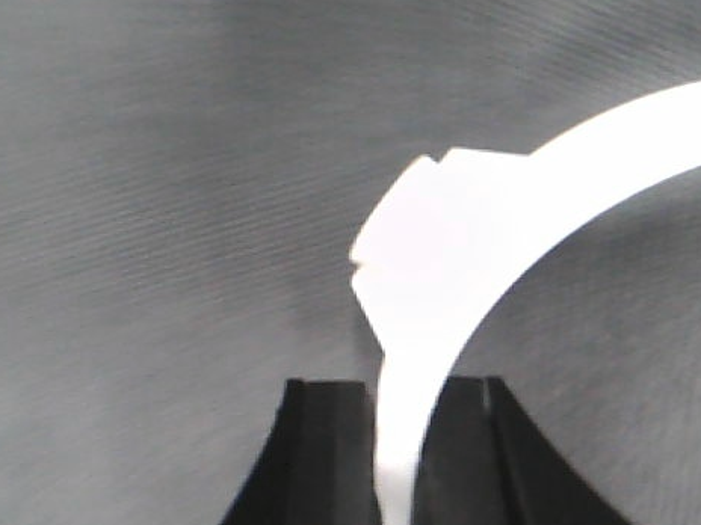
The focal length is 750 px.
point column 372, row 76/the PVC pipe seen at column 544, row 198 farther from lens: Point column 372, row 76
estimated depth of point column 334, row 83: 5.7 inches
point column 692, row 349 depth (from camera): 6.0 inches
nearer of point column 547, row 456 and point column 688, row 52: Point column 547, row 456
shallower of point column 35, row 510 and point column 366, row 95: Point column 366, row 95
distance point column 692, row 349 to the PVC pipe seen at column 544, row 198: 2.6 inches
